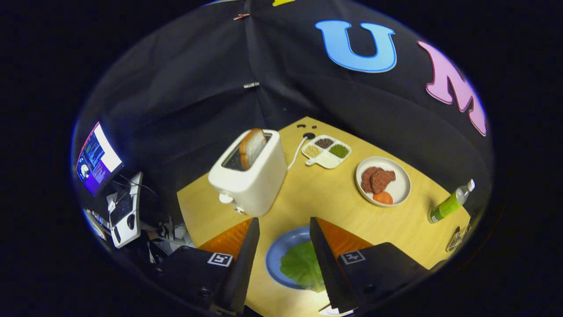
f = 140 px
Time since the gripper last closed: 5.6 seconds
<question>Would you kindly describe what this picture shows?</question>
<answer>A two-fingered gripper is held over a light wooden table with a toaster, plates of food, a divided dish and a bottle, in front of a dark backdrop with large letters.</answer>
<question>Is the spot at pixel (208,249) nearer to the camera than the white toaster at (250,176), or the other way round?</question>
<answer>the spot at pixel (208,249)</answer>
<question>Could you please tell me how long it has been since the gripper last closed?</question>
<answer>It has been 5.6 seconds since the gripper last closed.</answer>
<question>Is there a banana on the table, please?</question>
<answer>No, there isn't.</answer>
<question>I'd like the distance from the camera to the blue plate at (278,251). [cm]</question>
<answer>28.4 centimeters</answer>
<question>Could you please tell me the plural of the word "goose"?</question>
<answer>Geese.</answer>
<question>How far off is the white plate at (398,189) from whoever took this picture (cm)?</question>
<answer>35.5 centimeters</answer>
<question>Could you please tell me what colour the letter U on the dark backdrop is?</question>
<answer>The letter U is blue.</answer>
